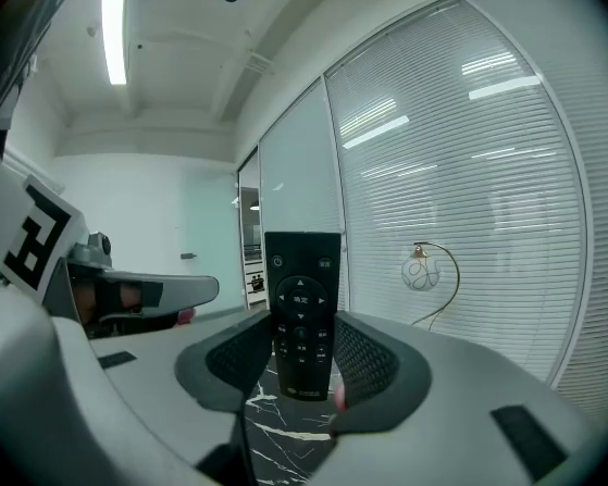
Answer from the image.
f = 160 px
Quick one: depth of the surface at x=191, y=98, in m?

1.82 metres.

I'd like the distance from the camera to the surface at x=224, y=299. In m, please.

2.41 metres.

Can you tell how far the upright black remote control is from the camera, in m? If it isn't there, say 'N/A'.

0.10 metres.

